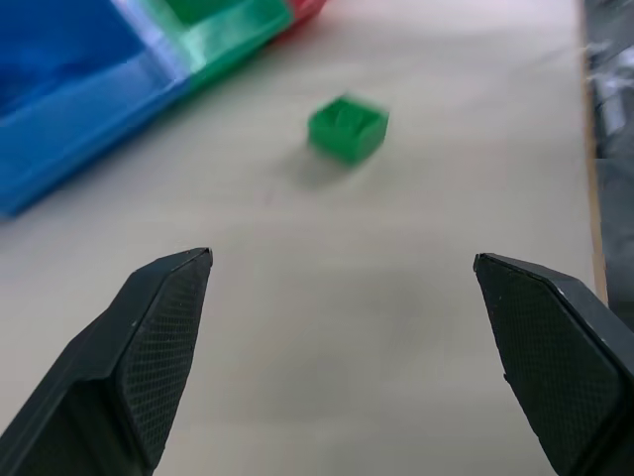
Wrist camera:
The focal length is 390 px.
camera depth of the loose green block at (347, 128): 20.7 centimeters
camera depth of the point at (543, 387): 7.2 centimeters
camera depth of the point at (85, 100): 16.7 centimeters
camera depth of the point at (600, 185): 20.6 centimeters
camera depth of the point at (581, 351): 6.3 centimeters
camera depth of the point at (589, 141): 23.4 centimeters
